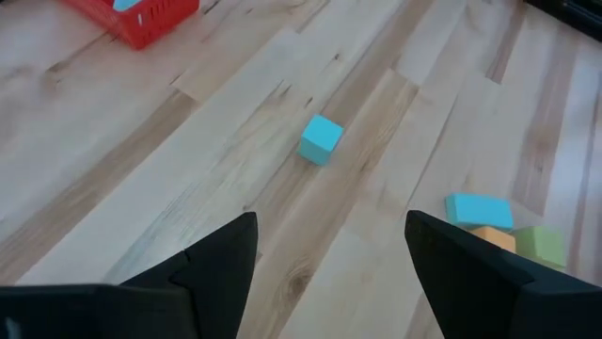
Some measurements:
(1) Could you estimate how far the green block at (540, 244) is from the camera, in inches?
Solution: ~10.5 in
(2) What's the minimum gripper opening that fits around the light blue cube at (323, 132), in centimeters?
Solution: ~3.0 cm
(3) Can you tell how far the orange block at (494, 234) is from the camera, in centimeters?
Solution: ~26.3 cm
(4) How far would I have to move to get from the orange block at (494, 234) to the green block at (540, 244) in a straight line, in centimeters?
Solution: ~4.6 cm
